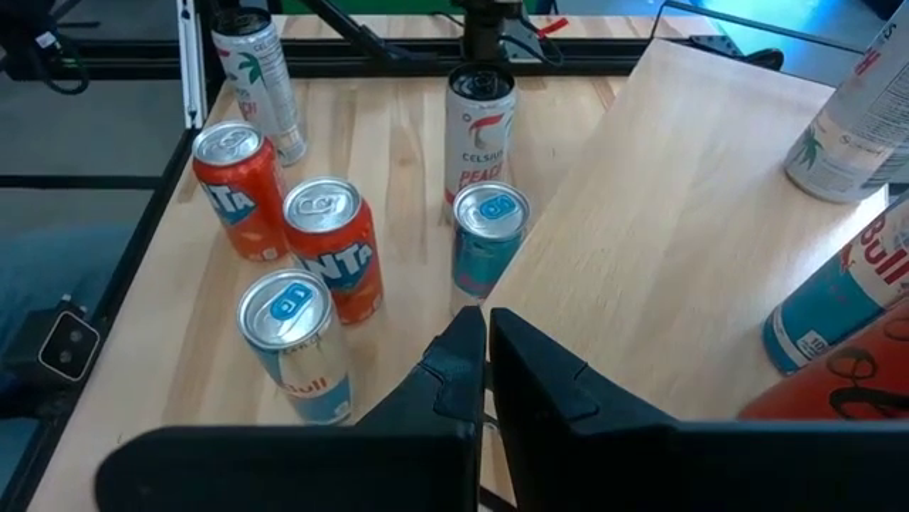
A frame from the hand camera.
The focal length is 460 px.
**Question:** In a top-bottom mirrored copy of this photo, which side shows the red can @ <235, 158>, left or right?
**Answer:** left

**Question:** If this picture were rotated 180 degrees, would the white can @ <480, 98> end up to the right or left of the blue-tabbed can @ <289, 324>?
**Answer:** left

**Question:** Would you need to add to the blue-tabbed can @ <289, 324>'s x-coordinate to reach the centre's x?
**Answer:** yes

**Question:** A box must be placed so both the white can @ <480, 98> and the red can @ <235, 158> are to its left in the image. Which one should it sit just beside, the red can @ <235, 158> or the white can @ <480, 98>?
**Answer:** the white can

